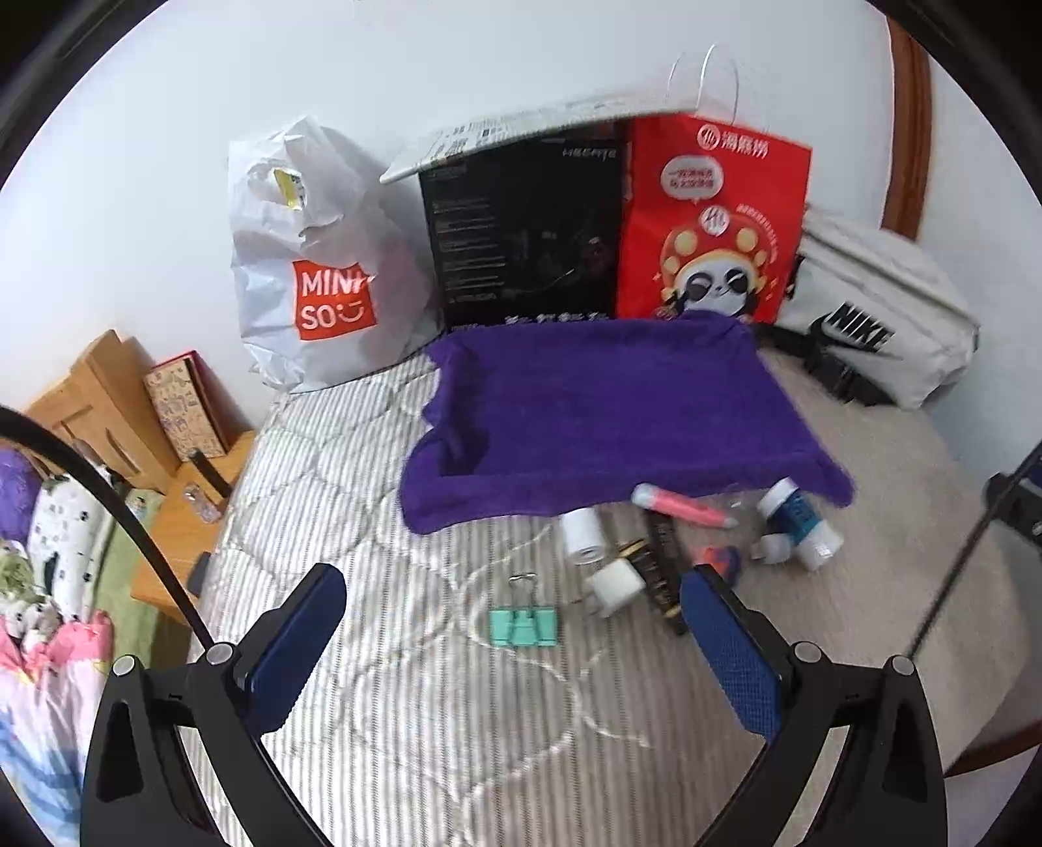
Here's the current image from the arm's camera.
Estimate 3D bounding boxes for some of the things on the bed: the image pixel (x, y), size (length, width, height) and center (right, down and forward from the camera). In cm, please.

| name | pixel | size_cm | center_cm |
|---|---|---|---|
| white cube charger | [617, 583] | [3.2, 2.7, 2.5] | [6.2, 11.0, 24.4] |
| white blue bottle | [786, 509] | [7.6, 3.3, 3.4] | [22.0, 7.9, 25.4] |
| pink tube | [646, 496] | [8.8, 1.5, 2.6] | [12.6, 6.5, 28.2] |

